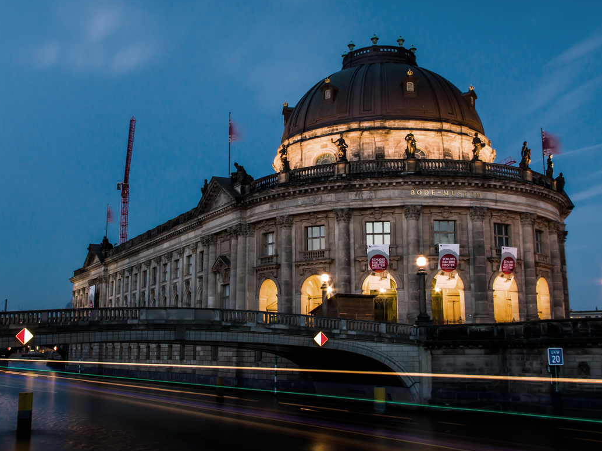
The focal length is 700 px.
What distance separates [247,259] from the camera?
5975 centimetres

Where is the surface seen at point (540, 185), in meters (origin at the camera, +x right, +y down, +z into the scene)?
(18.91, -3.16, 55.69)

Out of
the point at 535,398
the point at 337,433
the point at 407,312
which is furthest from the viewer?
the point at 407,312

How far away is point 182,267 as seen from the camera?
73.2 m

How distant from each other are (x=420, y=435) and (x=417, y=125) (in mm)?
38296

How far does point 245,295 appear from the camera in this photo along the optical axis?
59.0 m

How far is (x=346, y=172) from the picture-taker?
5428 centimetres

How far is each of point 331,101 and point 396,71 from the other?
6.65m

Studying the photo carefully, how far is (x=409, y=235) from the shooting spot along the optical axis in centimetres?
5157

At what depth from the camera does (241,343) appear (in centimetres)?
3906

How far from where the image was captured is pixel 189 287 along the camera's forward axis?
7133 cm

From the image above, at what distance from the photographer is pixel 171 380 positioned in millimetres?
70993

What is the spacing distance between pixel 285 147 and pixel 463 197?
66.8 feet

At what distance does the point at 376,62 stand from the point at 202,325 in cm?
3963

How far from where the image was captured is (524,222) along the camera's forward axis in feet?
178

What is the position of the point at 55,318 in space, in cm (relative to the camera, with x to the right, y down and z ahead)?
(-1206, 456, 3388)

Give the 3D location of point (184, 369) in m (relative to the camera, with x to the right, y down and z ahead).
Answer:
(-11.71, 14.41, 69.52)

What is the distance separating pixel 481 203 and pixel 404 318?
10556 millimetres

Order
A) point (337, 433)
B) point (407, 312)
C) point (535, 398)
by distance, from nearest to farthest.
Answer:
point (337, 433), point (535, 398), point (407, 312)

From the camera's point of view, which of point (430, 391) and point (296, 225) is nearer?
point (430, 391)

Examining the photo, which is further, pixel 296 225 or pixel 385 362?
pixel 296 225

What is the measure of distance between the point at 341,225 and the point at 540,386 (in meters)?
20.1

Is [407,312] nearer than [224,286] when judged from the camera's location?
Yes
